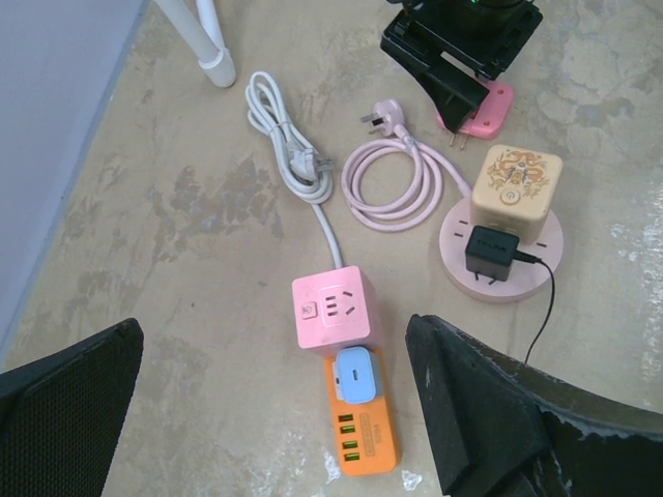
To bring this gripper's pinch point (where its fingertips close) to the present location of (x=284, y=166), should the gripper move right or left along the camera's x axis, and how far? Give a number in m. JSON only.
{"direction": "left", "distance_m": 0.034}

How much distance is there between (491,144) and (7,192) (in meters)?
0.60

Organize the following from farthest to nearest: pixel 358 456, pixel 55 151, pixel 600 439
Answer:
pixel 55 151, pixel 358 456, pixel 600 439

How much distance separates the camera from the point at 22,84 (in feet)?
1.82

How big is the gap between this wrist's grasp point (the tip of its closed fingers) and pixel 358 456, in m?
0.27

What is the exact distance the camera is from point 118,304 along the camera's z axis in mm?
523

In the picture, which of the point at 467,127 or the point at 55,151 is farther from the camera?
the point at 55,151

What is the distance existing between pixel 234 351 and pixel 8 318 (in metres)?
0.36

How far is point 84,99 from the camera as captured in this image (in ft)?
2.11

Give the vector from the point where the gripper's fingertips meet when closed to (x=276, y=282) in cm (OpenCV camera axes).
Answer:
(-4.3, 1.0, 32.6)

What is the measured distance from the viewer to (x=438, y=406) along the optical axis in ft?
0.41

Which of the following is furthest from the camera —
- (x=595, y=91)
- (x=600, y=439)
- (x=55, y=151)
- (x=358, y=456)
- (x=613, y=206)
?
(x=55, y=151)

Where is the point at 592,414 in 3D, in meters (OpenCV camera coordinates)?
(0.041, 0.027, 0.073)

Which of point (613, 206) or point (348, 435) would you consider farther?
point (613, 206)

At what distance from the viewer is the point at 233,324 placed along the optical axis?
0.47 m

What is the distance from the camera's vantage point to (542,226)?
35.0cm

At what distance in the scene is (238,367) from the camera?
456mm

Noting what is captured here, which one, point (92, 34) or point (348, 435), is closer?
point (348, 435)

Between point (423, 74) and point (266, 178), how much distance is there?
0.21 m

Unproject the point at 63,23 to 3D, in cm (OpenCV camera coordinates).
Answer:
(-37.2, -31.2, 59.3)

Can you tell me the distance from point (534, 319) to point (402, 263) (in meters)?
0.13

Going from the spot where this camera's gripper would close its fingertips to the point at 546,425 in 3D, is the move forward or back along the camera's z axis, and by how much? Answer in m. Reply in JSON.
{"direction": "back", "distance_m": 0.074}

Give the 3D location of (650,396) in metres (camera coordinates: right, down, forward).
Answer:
(0.247, 0.115, 0.356)

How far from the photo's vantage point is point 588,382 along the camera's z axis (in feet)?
1.21

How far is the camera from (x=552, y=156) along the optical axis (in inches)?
13.56

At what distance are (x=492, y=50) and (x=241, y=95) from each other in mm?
323
